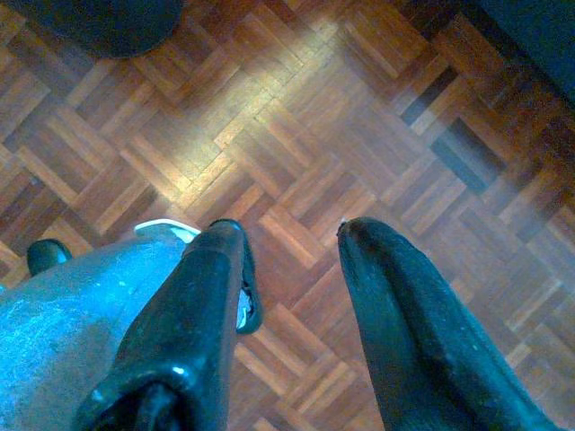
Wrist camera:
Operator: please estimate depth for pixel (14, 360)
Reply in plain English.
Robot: Relative to the camera, pixel (14, 360) sits at a depth of 91 mm.
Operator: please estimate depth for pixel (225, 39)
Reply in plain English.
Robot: Relative to the camera, pixel (225, 39) sits at a depth of 606 mm.
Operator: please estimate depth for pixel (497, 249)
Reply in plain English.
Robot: Relative to the camera, pixel (497, 249) sits at a depth of 650 mm.
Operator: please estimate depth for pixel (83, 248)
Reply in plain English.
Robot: Relative to the camera, pixel (83, 248) sits at a depth of 642 mm.
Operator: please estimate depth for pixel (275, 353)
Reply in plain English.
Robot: Relative to the camera, pixel (275, 353) sits at a depth of 651 mm.
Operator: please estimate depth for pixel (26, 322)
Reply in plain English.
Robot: Relative to the camera, pixel (26, 322) sits at a depth of 102 mm.
